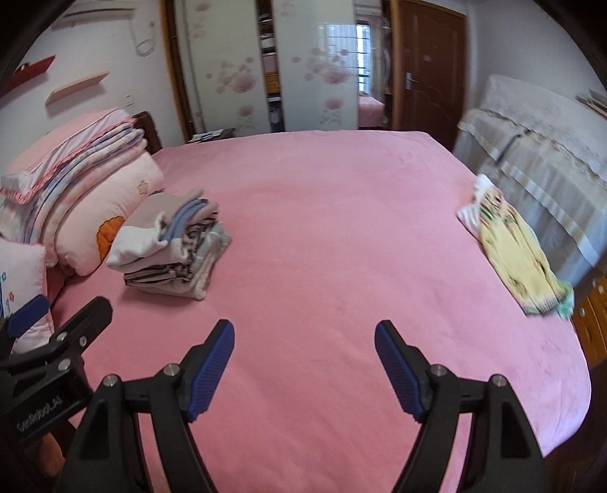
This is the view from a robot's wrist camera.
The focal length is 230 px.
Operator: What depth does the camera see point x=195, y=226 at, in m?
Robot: 0.483 m
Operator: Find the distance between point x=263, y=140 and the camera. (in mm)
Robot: 1303 mm
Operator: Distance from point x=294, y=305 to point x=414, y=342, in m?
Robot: 0.236 m
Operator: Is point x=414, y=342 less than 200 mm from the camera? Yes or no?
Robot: no
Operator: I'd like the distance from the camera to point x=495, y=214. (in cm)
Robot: 50.1 cm
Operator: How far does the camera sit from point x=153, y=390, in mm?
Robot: 61 mm
